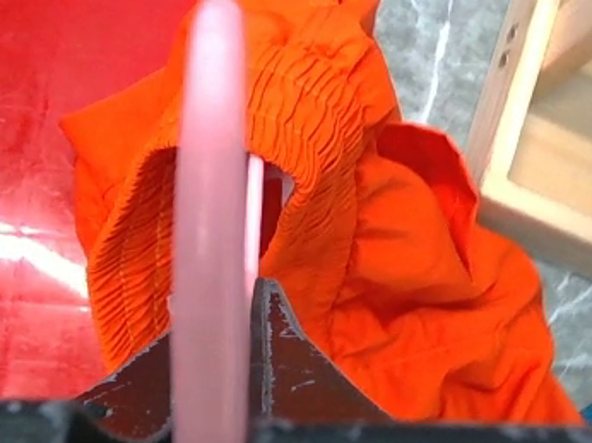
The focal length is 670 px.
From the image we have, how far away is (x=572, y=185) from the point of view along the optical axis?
45.6 cm

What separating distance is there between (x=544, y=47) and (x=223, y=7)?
0.395m

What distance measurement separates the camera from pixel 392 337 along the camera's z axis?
12.96 inches

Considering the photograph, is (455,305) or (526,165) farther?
(526,165)

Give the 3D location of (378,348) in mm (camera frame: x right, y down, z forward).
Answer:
(40, 61, 325)

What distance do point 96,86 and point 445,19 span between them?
0.806ft

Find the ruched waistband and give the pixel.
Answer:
(305, 124)

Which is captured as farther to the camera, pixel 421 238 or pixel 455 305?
pixel 455 305

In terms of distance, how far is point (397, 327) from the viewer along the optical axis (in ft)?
1.086

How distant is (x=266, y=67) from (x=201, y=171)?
0.453ft

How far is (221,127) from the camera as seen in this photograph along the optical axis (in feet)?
0.209

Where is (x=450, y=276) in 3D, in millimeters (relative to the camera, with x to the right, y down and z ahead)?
(70, 25, 305)

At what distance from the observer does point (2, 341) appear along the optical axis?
0.360 m

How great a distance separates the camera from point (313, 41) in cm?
21.0

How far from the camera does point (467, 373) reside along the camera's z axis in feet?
1.096

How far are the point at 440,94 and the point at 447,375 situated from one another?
209 mm

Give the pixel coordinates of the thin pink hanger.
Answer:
(214, 192)

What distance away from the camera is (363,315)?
31.9 centimetres

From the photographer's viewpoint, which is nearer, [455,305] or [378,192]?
[378,192]
